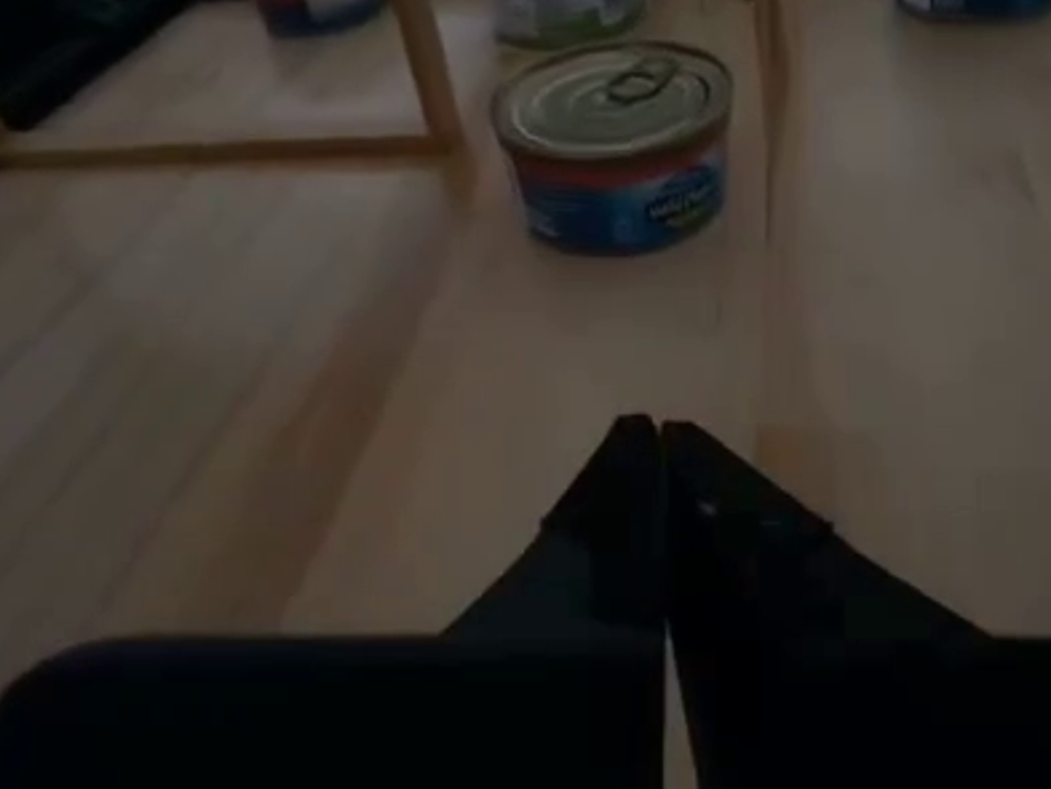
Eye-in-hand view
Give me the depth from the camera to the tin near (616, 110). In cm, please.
29.8

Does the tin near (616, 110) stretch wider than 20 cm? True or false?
false

